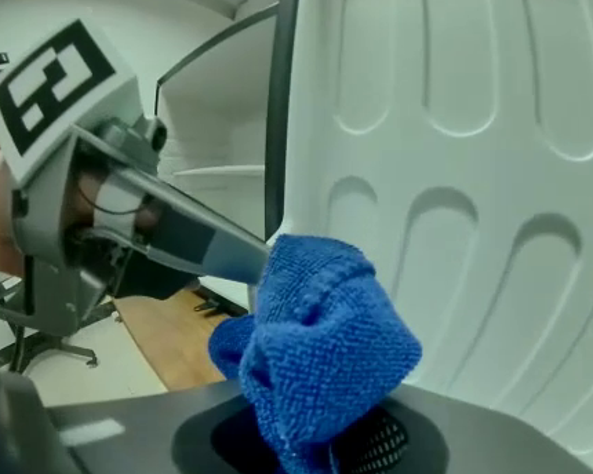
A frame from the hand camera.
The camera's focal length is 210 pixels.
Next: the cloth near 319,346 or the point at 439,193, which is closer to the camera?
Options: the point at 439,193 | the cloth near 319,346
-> the cloth near 319,346
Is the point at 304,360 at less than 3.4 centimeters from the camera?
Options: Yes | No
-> No
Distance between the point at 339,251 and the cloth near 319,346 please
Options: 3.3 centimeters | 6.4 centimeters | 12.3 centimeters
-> 3.3 centimeters
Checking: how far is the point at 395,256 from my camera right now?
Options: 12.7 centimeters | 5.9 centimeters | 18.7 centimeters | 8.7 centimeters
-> 12.7 centimeters
